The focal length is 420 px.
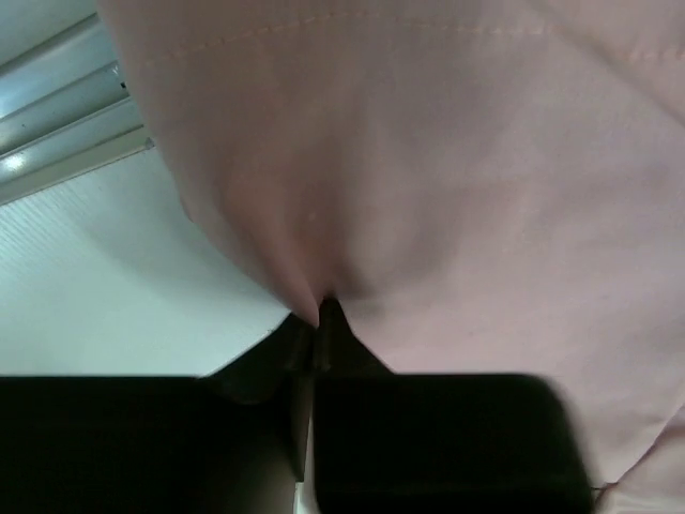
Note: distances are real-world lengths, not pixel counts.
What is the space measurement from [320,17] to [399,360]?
0.394 ft

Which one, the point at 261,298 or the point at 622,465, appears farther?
the point at 622,465

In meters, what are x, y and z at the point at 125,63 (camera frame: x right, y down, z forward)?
(-0.048, -0.045, 0.096)

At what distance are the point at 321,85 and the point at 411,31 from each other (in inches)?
0.91

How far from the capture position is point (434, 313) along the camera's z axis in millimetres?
145

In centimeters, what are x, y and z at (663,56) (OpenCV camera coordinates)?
(7.2, -4.5, 9.2)

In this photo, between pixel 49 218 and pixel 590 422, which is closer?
pixel 49 218

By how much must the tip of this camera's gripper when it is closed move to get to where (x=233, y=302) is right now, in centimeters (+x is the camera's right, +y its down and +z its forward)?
(-3.1, -0.2, 0.4)

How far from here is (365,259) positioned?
128 mm

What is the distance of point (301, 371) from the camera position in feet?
0.283

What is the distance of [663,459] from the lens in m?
0.206

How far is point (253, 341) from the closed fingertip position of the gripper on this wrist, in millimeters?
39

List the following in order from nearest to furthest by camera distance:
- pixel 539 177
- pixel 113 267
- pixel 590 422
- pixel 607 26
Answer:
pixel 607 26, pixel 539 177, pixel 113 267, pixel 590 422

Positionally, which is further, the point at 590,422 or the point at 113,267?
the point at 590,422

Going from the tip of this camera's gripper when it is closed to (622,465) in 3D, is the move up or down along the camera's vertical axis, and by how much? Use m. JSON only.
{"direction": "down", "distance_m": 0.088}

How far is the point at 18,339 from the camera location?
0.189 metres

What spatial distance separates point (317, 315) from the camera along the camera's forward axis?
0.417ft

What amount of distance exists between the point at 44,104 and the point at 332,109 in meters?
0.075

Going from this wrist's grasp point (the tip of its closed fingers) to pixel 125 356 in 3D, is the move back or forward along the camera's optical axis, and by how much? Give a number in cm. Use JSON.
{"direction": "forward", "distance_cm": 4.1}

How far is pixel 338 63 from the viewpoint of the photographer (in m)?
0.096

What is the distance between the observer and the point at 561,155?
10.9 centimetres

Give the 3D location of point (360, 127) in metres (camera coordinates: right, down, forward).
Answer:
(0.006, -0.033, 0.105)

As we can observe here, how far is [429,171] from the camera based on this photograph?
112 mm

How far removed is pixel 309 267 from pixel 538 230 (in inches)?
2.74

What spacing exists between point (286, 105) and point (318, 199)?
0.027 meters

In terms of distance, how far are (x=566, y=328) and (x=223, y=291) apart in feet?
0.404

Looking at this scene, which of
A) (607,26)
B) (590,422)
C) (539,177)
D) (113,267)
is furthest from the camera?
(590,422)
